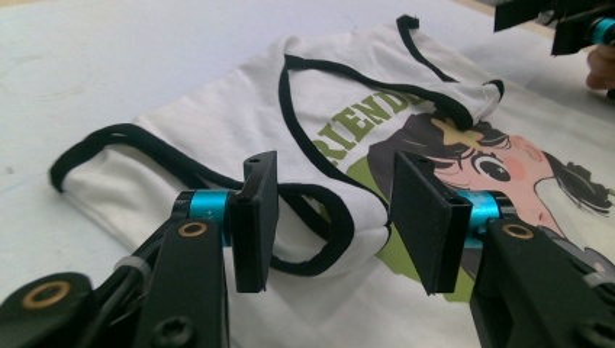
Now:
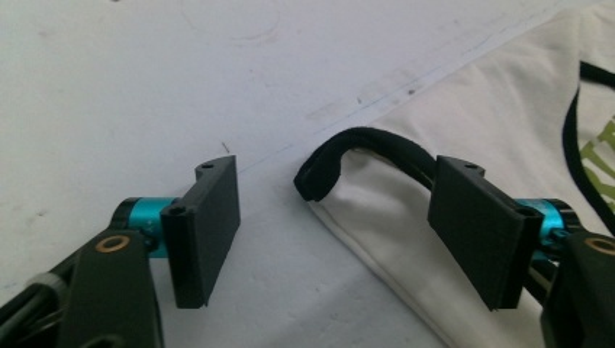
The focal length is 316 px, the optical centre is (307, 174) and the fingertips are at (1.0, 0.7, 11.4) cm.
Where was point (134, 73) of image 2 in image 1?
out of view
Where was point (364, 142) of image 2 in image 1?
[116, 138]
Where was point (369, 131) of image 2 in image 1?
[120, 128]
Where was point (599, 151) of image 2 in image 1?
[336, 129]
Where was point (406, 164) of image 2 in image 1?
[149, 150]
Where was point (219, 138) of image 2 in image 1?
[6, 165]
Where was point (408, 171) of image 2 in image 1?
[151, 156]
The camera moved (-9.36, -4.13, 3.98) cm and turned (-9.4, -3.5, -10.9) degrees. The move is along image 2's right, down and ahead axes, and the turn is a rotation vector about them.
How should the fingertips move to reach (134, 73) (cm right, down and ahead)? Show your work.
Same point in image 1: out of view, so can't triangulate
Depth ≈ 12.9 cm
Right of the camera ≈ -7.2 cm
Down from the camera ≈ -4.2 cm
From the fingertips = (right, down, depth) - fingertips = (-7.2, -4.2, 12.9) - (1.0, 0.7, 11.4) = (-8.2, -4.9, 1.5) cm
Would closing now pinch that exact spot? no
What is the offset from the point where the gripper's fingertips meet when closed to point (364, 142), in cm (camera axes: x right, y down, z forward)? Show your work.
Same point in image 1: (116, 138)
Lens distortion: small
Without the rotation = (116, 138) rotated by (9.4, 3.5, 10.9) degrees = (149, 52)
Disparity in x = 149 - 364 = -215 px
Pixels from centre = 149 - 307 = -158 px
Depth = (focal length * move right - pixels from centre * move ahead) / disparity = (316 * (-9.36) - (-158) * 3.98) / (-215) = (-2957.76 - (-628.84)) / (-215) = -2328.92 / (-215) = 10.8 cm
Right of the camera = (x - centre x) * depth / focal length = (364 - 307) * 10.8 / 316 = 1.9 cm
Down from the camera = (y - centre y) * depth / focal length = (142 - 174) * 10.8 / 316 = -1.1 cm
From the fingertips = (right, down, depth) - fingertips = (1.9, -1.1, 10.8) - (1.0, 0.7, 11.4) = (0.9, -1.8, -0.6) cm
Would closing now pinch that exact spot? no
